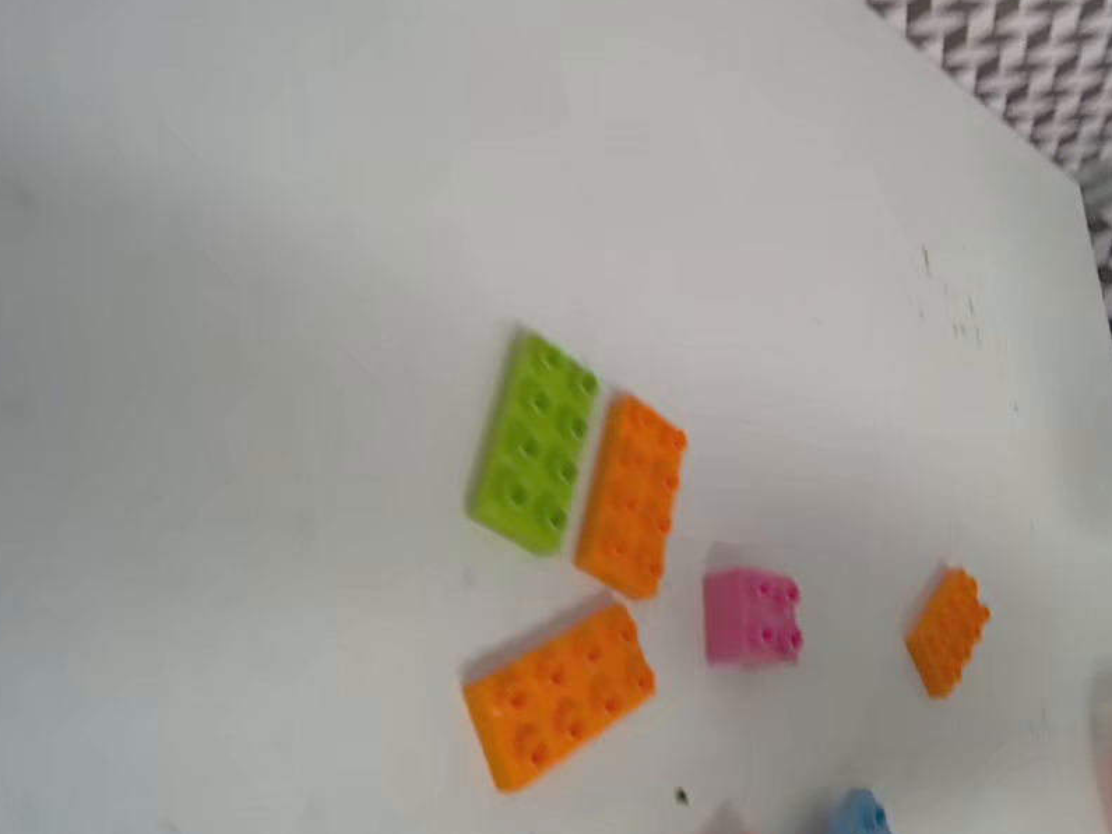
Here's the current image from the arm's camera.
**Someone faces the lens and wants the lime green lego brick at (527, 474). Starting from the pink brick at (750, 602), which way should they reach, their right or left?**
right

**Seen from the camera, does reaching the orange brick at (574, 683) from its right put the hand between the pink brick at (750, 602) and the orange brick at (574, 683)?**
yes

